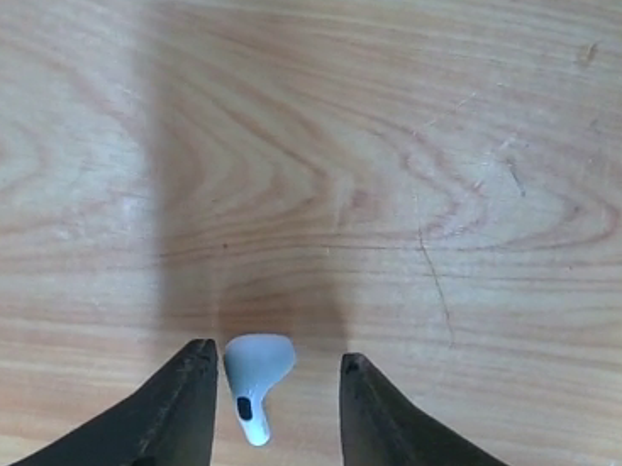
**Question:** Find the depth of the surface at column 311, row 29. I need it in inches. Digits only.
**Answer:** 5.0

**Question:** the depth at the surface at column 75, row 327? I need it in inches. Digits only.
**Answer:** 5.9

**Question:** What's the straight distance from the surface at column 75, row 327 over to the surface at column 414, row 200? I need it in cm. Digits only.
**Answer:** 8.2

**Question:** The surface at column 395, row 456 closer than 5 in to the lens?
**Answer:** Yes.

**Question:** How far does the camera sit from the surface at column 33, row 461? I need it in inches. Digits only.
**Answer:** 3.1

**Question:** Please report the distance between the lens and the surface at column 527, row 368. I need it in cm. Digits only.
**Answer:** 16.1

